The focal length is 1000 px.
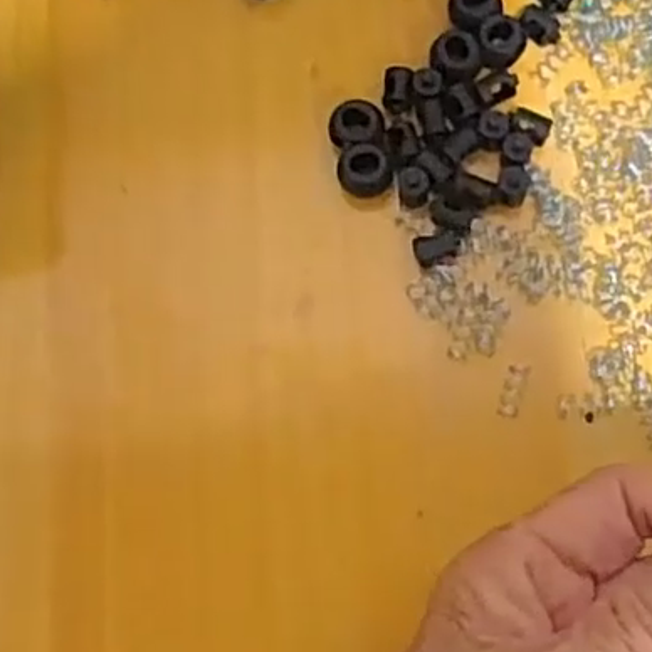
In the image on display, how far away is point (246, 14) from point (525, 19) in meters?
0.096

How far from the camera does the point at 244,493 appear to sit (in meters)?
0.300

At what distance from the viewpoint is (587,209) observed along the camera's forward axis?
0.311 meters

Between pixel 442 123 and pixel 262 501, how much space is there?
13.2cm

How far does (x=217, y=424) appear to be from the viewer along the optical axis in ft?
1.010

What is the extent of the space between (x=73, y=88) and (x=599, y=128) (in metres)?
0.178

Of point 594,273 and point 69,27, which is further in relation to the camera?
point 69,27

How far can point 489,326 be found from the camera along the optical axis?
306 millimetres

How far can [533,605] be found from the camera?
0.766 ft

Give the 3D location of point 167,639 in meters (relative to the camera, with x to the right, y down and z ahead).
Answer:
(-0.045, 0.089, 0.294)

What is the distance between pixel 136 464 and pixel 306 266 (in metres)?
0.079

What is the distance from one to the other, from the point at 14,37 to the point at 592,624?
268mm

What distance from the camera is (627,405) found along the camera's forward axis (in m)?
0.295

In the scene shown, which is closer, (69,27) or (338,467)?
(338,467)

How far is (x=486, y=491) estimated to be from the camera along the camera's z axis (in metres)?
0.296

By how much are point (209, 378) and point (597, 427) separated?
11.9 cm

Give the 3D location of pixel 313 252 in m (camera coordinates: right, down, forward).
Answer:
(-0.004, -0.023, 0.319)

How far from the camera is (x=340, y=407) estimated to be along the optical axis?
30.6cm

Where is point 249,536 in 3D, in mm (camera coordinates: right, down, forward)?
(-22, 61, 297)

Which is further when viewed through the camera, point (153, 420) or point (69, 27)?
point (69, 27)

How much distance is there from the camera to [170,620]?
0.295 m
